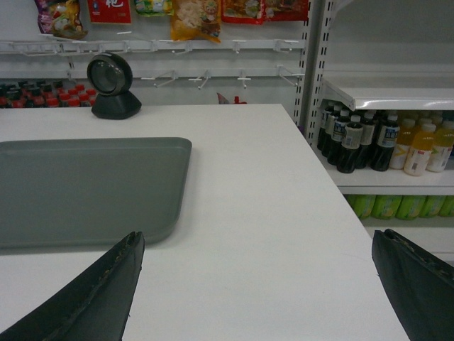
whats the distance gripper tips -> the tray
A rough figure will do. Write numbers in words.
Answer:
Three hundred six millimetres
